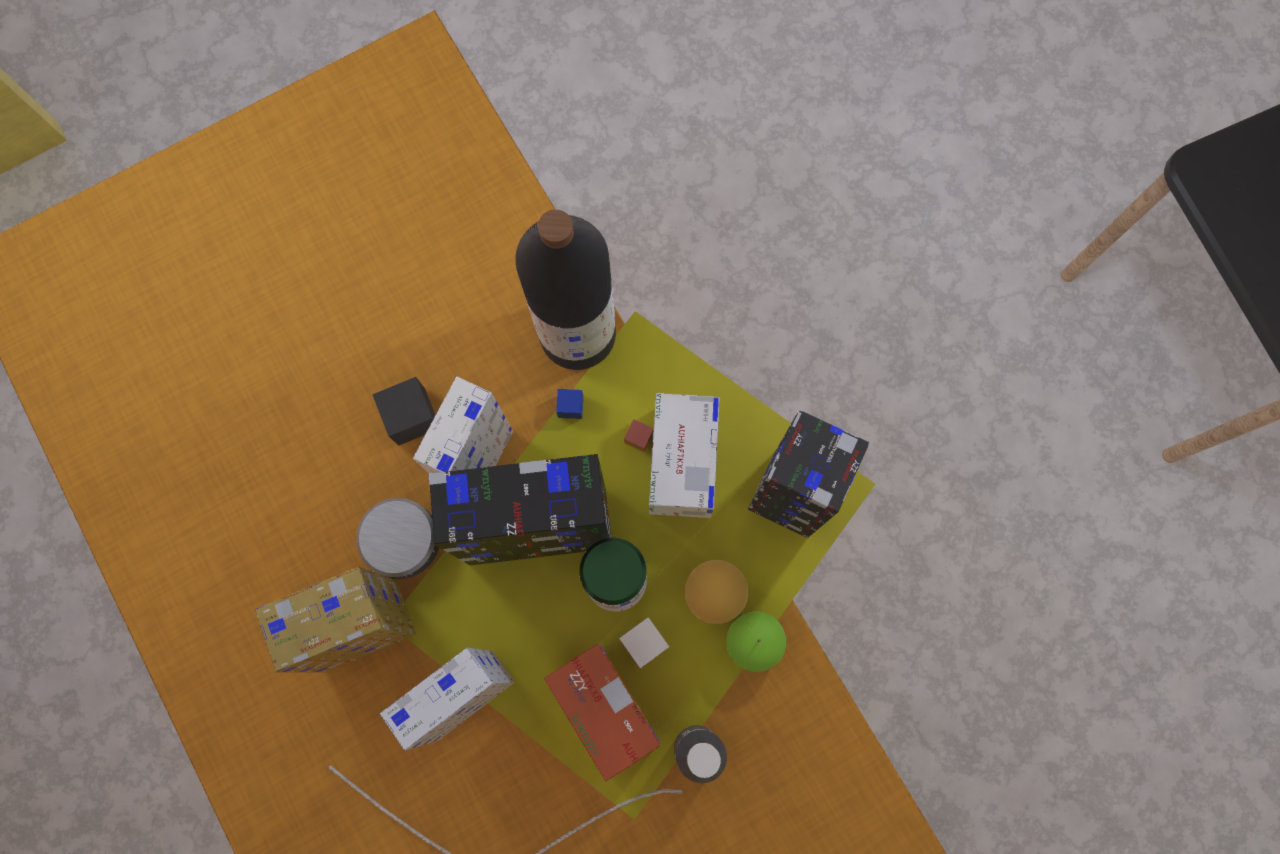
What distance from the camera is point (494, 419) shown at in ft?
3.707

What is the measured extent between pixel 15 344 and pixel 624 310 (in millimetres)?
1074

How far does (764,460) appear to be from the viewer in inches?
48.53

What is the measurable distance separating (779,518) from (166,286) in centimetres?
74.9

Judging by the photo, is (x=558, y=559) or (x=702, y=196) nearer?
(x=558, y=559)

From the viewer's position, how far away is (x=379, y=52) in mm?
1345

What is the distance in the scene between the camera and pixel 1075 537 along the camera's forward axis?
1989mm

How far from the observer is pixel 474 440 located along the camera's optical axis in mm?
1089

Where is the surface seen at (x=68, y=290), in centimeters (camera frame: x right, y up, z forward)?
(-66.0, 15.8, 128.2)

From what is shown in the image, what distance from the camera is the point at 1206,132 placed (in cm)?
215.7

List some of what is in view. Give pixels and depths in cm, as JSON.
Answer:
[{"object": "box", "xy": [602, 712], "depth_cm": 109.7}, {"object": "bottle", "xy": [700, 754], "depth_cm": 101.6}]

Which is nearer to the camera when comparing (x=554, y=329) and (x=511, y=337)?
(x=554, y=329)

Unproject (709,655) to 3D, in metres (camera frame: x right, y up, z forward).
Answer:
(0.074, -0.244, 1.187)

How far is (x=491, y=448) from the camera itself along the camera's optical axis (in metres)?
1.175

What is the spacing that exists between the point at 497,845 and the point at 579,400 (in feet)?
1.556

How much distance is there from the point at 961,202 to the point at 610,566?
1.350 meters

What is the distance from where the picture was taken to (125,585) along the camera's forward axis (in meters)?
1.208

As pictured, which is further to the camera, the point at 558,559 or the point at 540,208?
the point at 540,208
